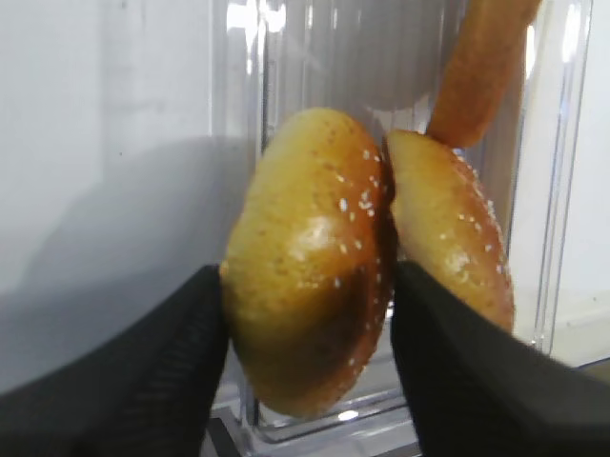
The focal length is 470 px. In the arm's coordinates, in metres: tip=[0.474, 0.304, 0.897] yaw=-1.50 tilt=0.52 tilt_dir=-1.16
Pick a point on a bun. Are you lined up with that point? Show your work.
Bun: at (308, 275)
Going straight down, the gripper lands at: (310, 314)
Error right in the picture ≈ -0.006 m
Error up in the picture ≈ 0.015 m
Picture right, in the arm's axes = (cos(yaw), sin(yaw)) = (cos(-1.50), sin(-1.50)) = (0.071, -0.997)
Picture up, in the arm's axes = (-sin(yaw), cos(yaw)) = (0.997, 0.071)
Move = error right × picture right + error up × picture up = -0.006 × (0.071, -0.997) + 0.015 × (0.997, 0.071) = (0.015, 0.007) m
Goal = tip + move = (0.474, 0.304) + (0.015, 0.007) = (0.489, 0.311) m
Distance to move = √(0.015² + 0.007²) = 0.017 m
Lined up (within 0.02 m)? 0.017 < 0.02, so yes
